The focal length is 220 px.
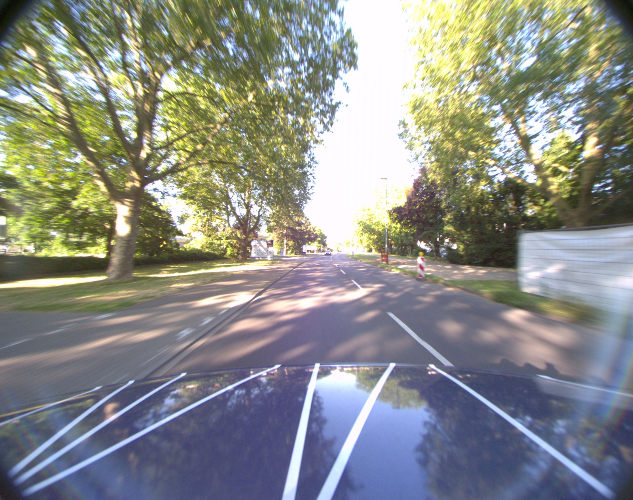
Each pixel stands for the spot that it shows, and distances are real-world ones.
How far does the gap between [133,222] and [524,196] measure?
28872mm

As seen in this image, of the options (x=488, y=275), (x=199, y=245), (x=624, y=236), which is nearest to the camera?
(x=624, y=236)

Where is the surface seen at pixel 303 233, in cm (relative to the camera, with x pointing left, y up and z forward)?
(345, 449, 5269)

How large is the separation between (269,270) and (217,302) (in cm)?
1061

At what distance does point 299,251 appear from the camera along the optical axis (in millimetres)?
59916

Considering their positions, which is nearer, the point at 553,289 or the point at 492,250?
the point at 553,289

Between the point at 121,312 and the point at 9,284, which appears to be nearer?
the point at 121,312

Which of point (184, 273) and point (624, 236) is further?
point (184, 273)

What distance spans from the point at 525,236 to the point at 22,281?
2190cm

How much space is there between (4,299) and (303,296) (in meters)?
9.58

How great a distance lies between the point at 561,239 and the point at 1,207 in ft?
77.2

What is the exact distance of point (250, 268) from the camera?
1735cm

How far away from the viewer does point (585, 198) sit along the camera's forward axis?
12229mm

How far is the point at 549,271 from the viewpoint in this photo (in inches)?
226

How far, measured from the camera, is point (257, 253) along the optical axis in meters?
31.8

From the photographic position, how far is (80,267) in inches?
573

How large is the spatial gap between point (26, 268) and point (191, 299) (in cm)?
1234

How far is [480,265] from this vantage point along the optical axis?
16013mm

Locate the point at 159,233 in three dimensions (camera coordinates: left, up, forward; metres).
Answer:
(16.49, 1.95, 23.12)

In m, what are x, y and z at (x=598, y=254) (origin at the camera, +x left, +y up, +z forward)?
(-5.95, -0.03, 4.70)

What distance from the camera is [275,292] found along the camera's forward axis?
8971 mm

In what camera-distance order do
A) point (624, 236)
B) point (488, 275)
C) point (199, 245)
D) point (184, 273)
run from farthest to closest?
1. point (199, 245)
2. point (184, 273)
3. point (488, 275)
4. point (624, 236)

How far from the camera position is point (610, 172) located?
13.3m
